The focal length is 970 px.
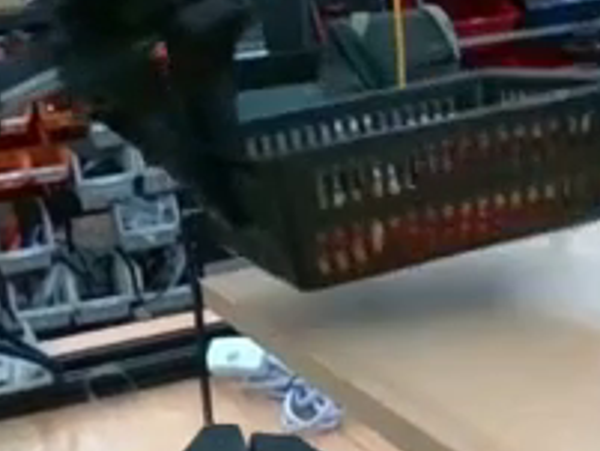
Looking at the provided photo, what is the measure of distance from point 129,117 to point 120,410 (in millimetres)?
383

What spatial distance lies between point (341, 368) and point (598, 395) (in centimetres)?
8.0

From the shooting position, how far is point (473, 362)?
31.2 centimetres

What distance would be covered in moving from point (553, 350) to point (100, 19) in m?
0.192

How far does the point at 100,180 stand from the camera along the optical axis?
2339 mm

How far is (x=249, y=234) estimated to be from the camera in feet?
1.248

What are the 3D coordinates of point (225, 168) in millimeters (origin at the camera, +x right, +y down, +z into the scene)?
(-30, -21, 375)

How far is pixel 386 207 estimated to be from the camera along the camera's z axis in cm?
36.3

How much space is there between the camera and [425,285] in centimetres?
40.8

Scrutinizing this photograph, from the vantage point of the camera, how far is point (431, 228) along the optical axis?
37.4cm

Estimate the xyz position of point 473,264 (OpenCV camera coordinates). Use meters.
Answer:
(0.072, 0.018, 0.432)

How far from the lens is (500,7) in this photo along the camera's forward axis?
16.032ft

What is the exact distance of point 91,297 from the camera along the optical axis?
7.955 feet

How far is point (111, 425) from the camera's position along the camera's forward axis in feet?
2.224

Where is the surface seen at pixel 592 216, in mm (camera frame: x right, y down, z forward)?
(112, -2, 401)
